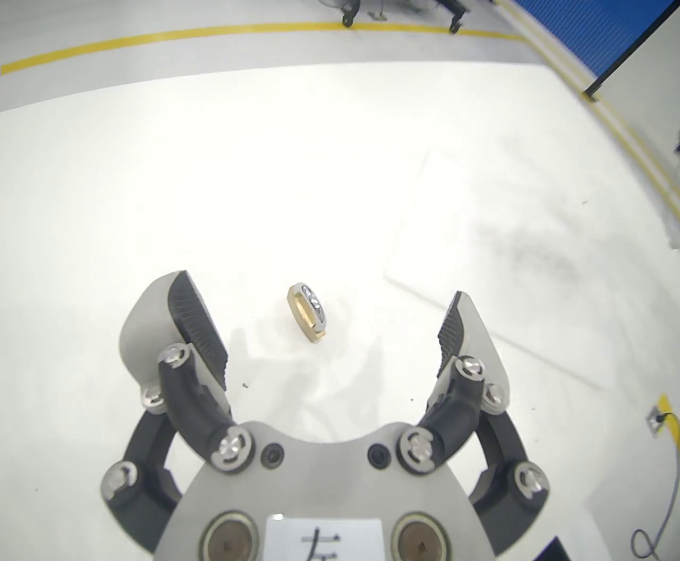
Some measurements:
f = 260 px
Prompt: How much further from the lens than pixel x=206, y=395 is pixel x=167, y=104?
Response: 188 millimeters, approximately.

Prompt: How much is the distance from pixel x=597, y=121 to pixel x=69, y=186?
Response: Around 3110 millimeters.

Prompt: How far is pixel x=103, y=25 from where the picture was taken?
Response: Roughly 1192 millimeters.

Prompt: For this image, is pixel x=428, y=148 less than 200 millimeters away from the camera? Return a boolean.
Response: False

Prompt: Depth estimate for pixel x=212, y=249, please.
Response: Roughly 224 millimeters.

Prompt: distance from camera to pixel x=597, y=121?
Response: Approximately 1816 millimeters.

